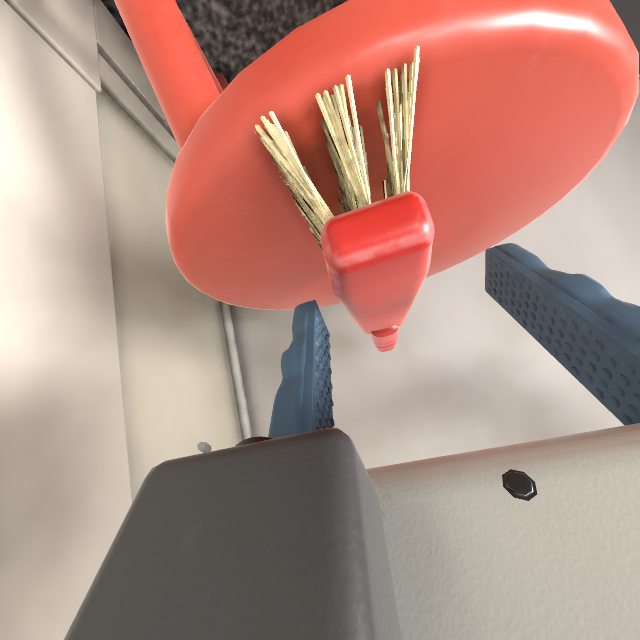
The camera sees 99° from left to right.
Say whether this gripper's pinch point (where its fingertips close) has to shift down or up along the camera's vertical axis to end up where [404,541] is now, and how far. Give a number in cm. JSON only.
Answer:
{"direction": "down", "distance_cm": 3.5}

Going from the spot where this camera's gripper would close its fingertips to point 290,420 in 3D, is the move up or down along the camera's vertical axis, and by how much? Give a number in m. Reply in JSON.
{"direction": "down", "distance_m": 0.031}

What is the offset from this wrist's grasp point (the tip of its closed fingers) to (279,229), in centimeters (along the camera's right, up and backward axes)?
(-2.5, 5.0, -1.8)

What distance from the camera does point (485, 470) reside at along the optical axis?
0.044m

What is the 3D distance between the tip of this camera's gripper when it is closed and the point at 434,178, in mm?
94

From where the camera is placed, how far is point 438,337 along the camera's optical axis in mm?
426

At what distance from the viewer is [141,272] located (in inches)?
12.72

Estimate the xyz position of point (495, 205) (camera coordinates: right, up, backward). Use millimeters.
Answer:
(123, 80, -189)

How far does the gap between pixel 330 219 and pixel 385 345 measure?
7.90 inches

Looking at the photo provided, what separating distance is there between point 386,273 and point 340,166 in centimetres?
4.7

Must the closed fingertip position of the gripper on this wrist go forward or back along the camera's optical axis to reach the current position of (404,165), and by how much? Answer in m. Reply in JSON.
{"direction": "back", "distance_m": 0.059}

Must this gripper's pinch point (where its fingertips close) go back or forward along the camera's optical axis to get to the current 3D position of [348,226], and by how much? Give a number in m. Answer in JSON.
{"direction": "back", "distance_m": 0.070}

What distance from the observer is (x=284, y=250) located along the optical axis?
7.16 inches

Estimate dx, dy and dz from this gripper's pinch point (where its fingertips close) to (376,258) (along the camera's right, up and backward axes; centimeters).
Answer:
(1.2, 1.3, 7.0)

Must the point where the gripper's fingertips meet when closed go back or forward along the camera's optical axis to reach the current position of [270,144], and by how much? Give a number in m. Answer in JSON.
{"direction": "back", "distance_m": 0.051}

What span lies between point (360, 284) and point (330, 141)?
5.0cm

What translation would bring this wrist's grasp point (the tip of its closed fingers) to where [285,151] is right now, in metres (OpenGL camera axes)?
(-0.013, 0.050, 0.054)

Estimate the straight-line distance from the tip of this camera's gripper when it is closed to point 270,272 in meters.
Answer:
0.091

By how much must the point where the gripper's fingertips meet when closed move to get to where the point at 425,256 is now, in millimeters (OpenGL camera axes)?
(27, 15, 63)

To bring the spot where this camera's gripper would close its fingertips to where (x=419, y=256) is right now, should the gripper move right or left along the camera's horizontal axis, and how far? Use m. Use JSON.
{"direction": "right", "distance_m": 0.024}
